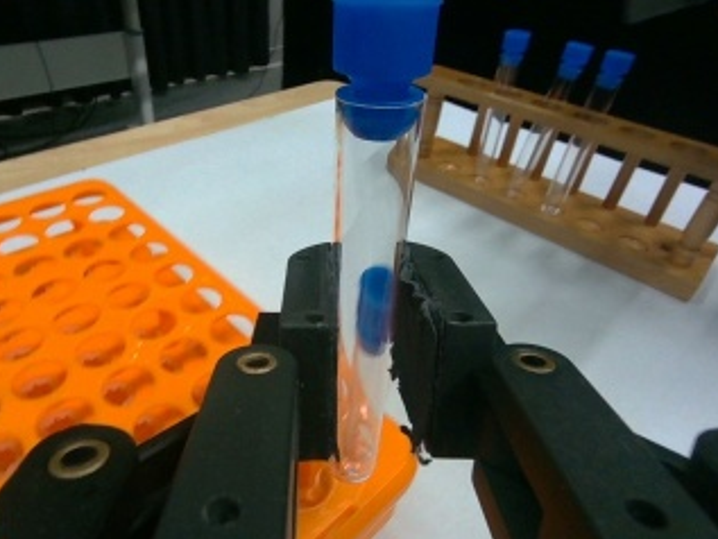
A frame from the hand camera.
Point <161, 114> is at a depth of 200.7cm.
Seen from the camera, point <96, 388> lies at a depth of 16.7cm.
From the viewpoint, point <238, 46> is farther than point <569, 506> by approximately 233.1cm.
The distance from point <238, 46> to point <569, 506> is 266.1cm.
The real-world distance between point <96, 388> and point <152, 57> is approximately 228.6cm.
The camera is separated from point <46, 476> by 5.3cm.
